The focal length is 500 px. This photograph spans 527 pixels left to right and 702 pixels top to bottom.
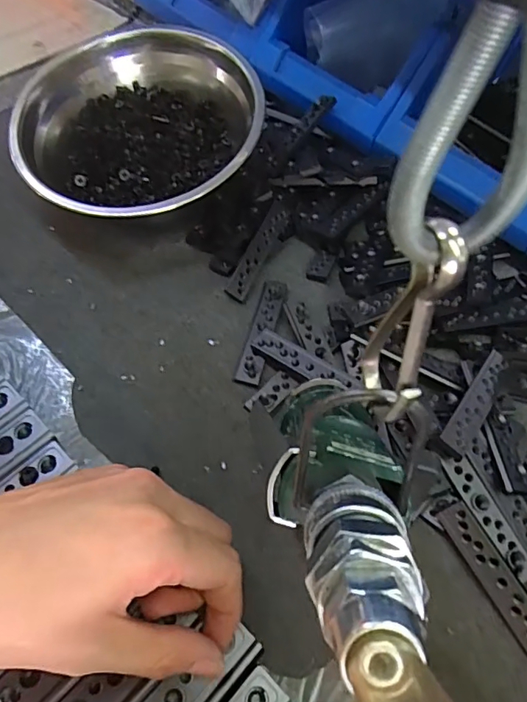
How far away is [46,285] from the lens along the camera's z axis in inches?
14.65

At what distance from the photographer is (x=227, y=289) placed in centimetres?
37.8

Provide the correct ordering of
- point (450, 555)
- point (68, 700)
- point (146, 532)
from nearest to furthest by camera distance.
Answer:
1. point (146, 532)
2. point (68, 700)
3. point (450, 555)

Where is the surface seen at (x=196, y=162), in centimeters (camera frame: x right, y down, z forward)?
(-5.9, -16.5, 43.1)

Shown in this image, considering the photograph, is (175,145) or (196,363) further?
(175,145)

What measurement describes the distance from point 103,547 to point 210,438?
5.08 inches

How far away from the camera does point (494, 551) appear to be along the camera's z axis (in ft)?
0.919

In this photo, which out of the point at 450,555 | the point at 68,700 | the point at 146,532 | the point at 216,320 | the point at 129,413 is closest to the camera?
the point at 146,532

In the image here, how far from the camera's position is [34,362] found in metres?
0.344

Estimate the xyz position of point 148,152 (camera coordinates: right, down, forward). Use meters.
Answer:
(-0.100, -0.173, 0.431)

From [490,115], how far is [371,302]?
194mm

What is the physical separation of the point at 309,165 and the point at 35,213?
0.748ft

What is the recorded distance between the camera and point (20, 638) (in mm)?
190

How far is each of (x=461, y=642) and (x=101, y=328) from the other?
0.291 meters

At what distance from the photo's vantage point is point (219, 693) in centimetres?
24.9

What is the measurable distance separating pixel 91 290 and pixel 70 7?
41.8 cm

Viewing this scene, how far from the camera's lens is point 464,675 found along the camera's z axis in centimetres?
26.7

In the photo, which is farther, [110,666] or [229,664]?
[229,664]

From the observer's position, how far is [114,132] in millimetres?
432

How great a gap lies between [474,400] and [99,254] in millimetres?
291

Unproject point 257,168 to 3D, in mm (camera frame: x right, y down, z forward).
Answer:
(-5, -153, 414)

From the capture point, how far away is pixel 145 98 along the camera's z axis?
0.442 m

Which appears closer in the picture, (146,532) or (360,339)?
(146,532)
